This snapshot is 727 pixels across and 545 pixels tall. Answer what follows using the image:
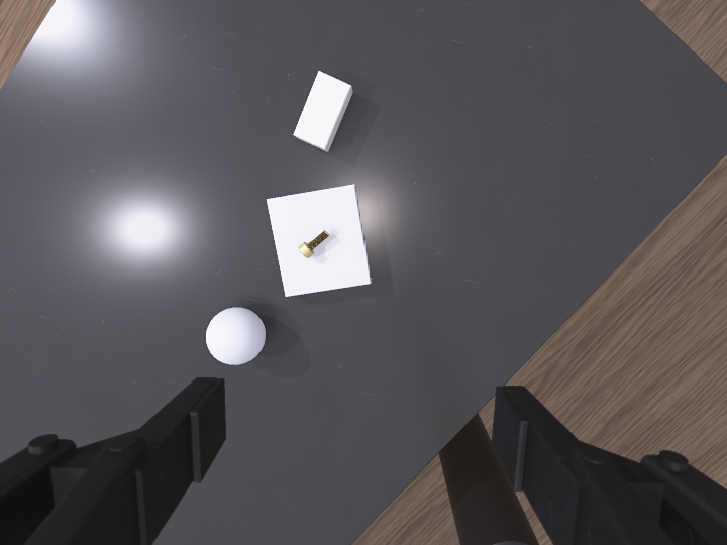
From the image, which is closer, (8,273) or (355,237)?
(355,237)

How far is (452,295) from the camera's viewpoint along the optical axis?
438mm

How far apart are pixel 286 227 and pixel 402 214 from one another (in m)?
0.115

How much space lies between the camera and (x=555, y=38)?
1.295 ft

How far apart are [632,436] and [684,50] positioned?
3.752 feet

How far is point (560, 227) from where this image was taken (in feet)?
1.388

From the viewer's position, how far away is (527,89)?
15.86 inches

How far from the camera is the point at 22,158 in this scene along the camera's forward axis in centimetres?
43.1

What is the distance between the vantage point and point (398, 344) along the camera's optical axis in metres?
0.449

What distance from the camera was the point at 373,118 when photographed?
16.23 inches

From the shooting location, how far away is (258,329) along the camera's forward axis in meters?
0.414

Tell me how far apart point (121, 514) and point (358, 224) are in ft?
1.140

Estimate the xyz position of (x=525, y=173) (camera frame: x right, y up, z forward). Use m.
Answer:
(0.158, 0.097, 0.416)

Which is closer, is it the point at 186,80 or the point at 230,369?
the point at 186,80

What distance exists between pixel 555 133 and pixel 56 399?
596 mm

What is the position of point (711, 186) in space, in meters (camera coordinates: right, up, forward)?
(0.881, 0.219, 1.081)
